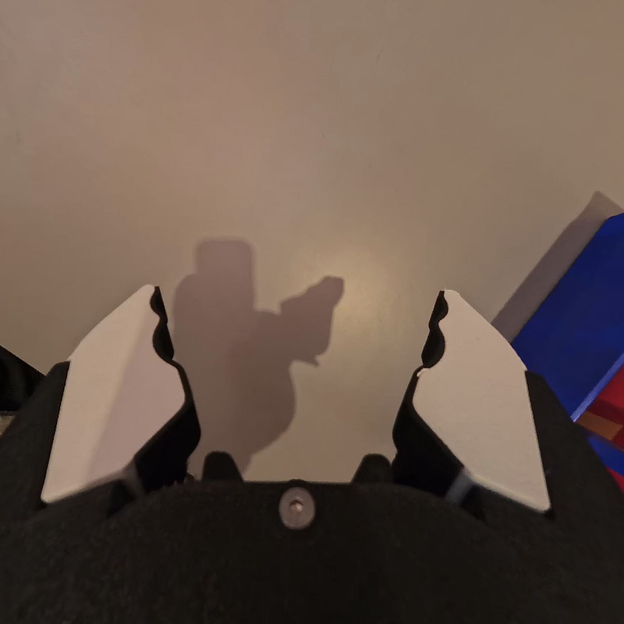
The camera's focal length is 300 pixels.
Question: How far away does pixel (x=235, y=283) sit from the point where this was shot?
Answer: 26.9 centimetres

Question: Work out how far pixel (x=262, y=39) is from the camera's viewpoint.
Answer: 24.8 centimetres

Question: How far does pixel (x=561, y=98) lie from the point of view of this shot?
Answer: 26.9 centimetres

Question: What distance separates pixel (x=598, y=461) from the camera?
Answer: 6.5 centimetres

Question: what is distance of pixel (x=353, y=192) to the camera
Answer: 26.7 centimetres

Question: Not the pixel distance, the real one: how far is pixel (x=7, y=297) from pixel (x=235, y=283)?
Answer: 20.5 centimetres

